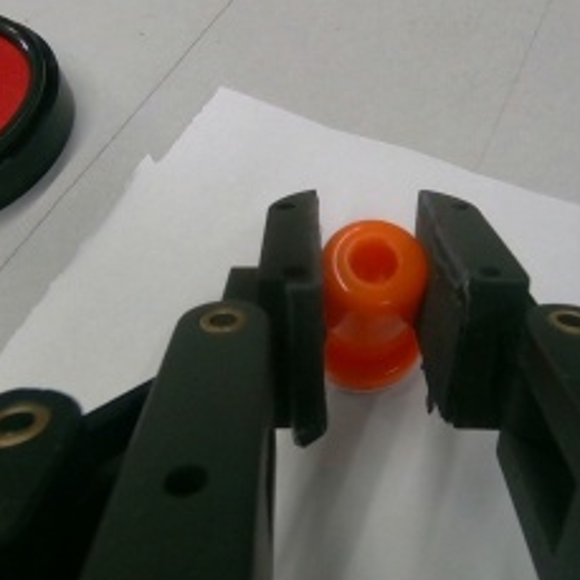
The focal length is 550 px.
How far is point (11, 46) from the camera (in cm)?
14.5
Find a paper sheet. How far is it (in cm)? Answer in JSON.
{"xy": [398, 528], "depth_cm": 10.0}
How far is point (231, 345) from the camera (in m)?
0.070
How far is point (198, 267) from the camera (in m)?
0.126
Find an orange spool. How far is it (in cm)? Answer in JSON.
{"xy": [371, 257], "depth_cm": 10.2}
